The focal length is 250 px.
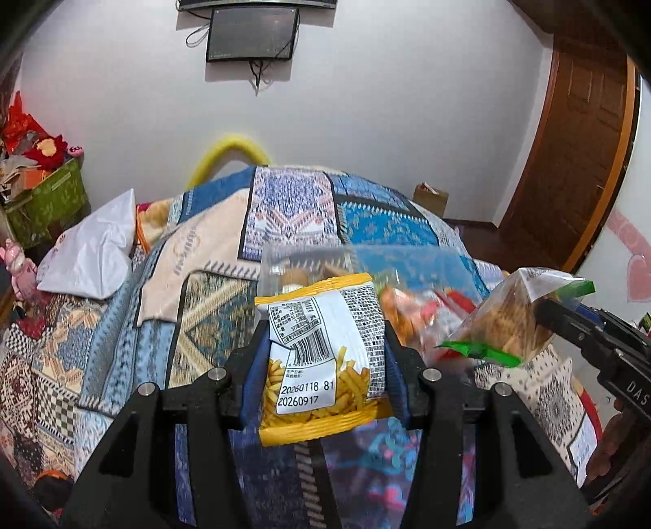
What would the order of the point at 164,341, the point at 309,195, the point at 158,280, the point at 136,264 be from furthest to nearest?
the point at 136,264
the point at 309,195
the point at 158,280
the point at 164,341

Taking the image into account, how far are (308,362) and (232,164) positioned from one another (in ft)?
4.259

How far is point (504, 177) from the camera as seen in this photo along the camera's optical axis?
5.284 ft

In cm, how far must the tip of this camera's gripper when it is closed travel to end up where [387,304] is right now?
10.7

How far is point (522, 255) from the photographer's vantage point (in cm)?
160.0

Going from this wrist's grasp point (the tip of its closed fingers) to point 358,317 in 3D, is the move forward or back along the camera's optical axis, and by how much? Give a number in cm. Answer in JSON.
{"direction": "back", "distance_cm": 2.1}

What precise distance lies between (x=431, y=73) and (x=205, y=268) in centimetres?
149.2

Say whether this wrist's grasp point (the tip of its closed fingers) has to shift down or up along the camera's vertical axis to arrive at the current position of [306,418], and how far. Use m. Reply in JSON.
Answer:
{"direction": "down", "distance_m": 0.025}

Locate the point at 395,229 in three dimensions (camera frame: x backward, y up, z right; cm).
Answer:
(-49.0, 6.8, 14.1)

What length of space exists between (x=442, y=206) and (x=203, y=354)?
1.342m

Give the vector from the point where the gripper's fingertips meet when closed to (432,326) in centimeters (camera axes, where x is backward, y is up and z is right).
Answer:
(-8.4, -2.4, 10.0)

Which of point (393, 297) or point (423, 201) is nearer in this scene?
point (393, 297)

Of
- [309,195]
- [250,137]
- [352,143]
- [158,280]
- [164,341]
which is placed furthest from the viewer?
[352,143]

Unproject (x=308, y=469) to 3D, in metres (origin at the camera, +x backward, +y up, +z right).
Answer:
(-0.167, -0.186, -0.016)

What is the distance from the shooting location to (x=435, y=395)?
0.208 feet

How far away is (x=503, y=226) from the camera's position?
70.96 inches

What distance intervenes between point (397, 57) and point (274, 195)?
3.839 ft

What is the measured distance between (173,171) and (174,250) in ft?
3.399

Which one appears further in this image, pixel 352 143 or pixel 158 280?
pixel 352 143

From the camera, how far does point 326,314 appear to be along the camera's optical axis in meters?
0.111

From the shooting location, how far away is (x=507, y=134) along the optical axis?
1.334 metres

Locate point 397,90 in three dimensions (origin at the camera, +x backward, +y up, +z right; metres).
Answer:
(-1.080, 0.929, 0.385)

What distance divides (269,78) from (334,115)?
1.285 feet

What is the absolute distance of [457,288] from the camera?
29.5cm

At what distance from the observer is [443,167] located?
1.462 meters

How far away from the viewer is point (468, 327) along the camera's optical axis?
0.159 meters

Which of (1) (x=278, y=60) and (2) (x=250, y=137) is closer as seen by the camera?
(1) (x=278, y=60)
